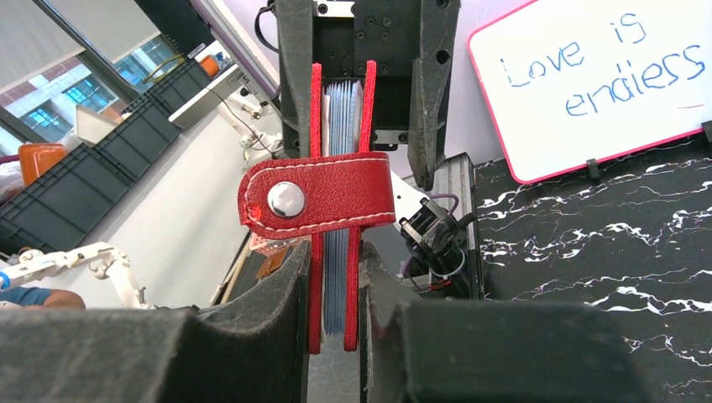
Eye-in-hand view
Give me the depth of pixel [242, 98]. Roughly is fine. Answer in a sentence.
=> From the viewpoint of this photo, pixel [242, 98] is 135 cm away.
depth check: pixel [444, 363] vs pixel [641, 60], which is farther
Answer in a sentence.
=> As for pixel [444, 363] and pixel [641, 60], the farther away is pixel [641, 60].
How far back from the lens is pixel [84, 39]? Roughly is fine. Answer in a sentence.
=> By my estimate, pixel [84, 39] is 245 cm from the camera.
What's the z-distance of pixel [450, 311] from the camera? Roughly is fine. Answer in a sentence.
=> The camera sees pixel [450, 311] at a depth of 3 cm.
